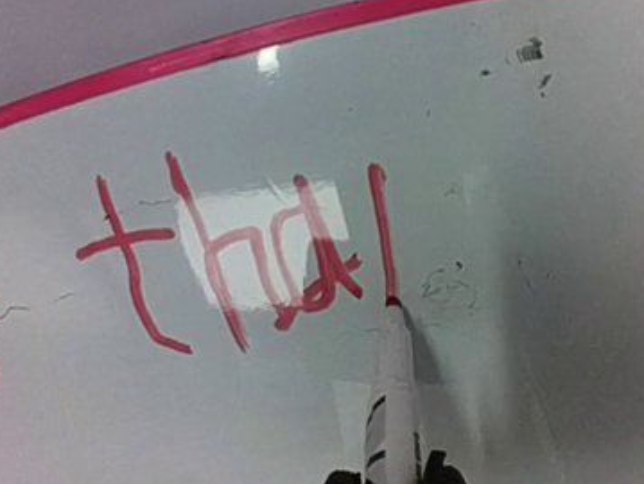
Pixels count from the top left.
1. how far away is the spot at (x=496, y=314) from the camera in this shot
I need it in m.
Maybe 0.139m.
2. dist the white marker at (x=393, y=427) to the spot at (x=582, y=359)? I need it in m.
About 0.060m apart.
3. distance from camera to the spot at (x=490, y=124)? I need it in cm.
It's roughly 13.0cm from the lens.
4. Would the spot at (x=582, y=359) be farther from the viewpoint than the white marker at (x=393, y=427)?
yes
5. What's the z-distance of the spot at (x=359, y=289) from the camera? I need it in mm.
Close to 144mm.
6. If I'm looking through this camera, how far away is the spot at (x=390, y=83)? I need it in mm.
It's roughly 132mm from the lens.
